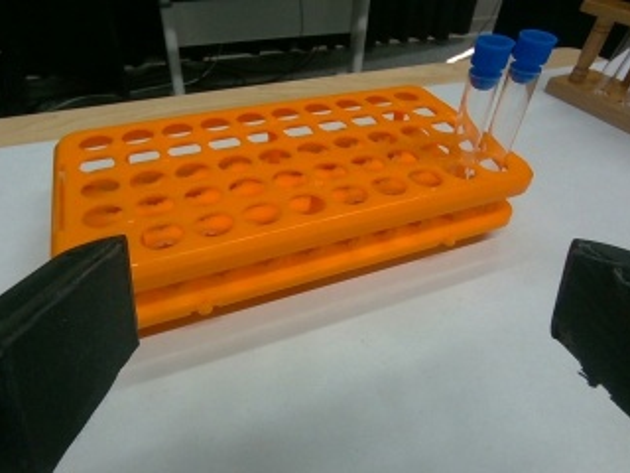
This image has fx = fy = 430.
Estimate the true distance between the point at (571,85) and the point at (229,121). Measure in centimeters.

35.3 cm.

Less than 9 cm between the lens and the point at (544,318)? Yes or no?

No.

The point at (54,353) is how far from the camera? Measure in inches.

2.4 in.

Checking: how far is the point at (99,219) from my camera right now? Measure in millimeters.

191 mm.

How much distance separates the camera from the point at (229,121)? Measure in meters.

0.261 m.

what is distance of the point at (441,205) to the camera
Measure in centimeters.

22.0 cm.

